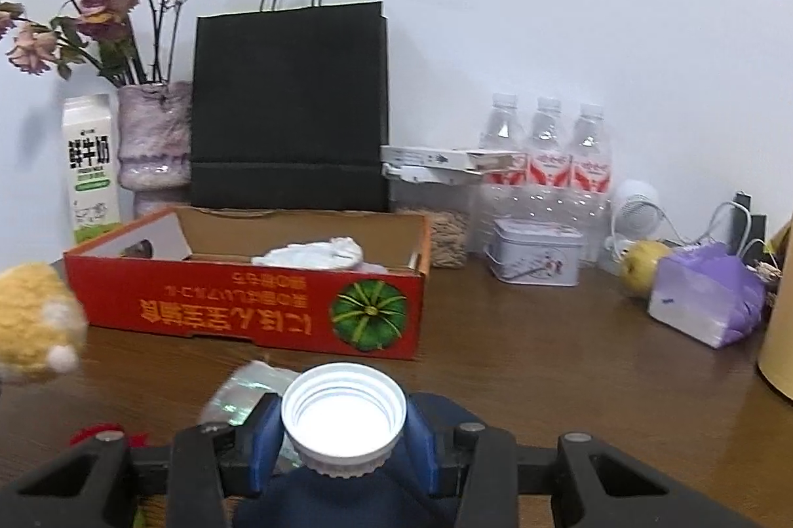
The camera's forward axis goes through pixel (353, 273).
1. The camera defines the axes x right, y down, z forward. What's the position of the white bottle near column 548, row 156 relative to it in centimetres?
(26.6, -17.6, 58.1)
